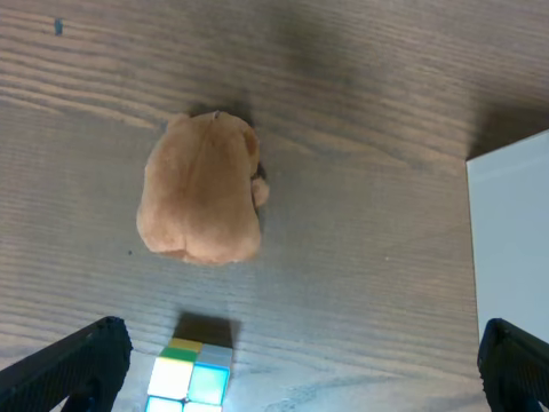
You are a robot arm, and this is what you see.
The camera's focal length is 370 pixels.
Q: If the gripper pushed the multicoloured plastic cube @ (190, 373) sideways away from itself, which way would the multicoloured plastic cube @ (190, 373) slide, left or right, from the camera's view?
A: left
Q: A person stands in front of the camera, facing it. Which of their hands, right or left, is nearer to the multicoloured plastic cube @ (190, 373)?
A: right
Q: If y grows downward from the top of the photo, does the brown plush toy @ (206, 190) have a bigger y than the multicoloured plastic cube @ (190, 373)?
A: no
